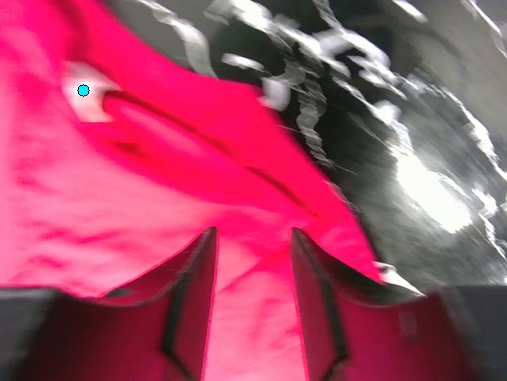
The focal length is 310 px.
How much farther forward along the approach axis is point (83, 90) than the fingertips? ~71 mm
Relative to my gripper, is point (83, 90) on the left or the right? left
